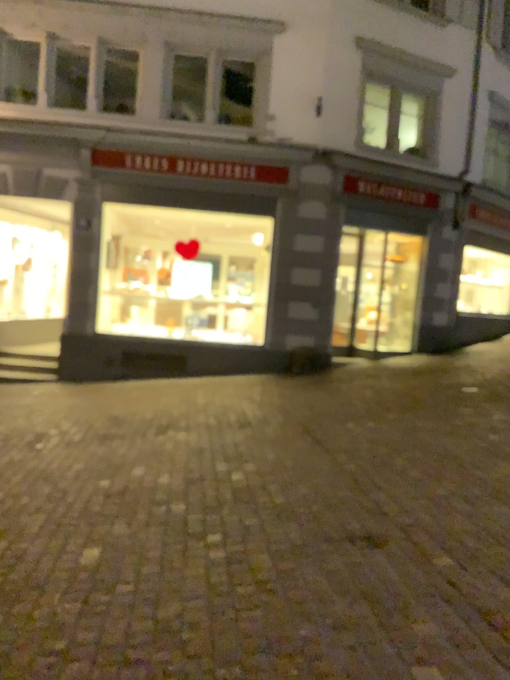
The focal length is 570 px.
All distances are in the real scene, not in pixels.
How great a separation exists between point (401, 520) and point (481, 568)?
62cm

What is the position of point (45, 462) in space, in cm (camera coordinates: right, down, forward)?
(-170, 106, 466)

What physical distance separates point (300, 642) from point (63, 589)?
1.11 meters

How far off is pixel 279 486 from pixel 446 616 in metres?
1.71

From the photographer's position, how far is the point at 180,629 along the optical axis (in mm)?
2199

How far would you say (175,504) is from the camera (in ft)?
11.7

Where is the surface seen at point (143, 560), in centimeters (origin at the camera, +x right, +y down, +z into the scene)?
(-54, 112, 281)

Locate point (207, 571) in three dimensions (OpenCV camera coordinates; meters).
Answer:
(-0.22, 1.11, 2.67)

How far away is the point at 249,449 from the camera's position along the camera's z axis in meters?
4.82

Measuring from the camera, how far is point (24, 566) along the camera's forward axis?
2.80 m

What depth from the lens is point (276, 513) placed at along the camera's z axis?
3.36 meters

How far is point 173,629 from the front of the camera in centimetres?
220

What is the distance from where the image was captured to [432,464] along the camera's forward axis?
417 centimetres

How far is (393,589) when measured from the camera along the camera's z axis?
8.00ft

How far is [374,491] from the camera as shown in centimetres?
366
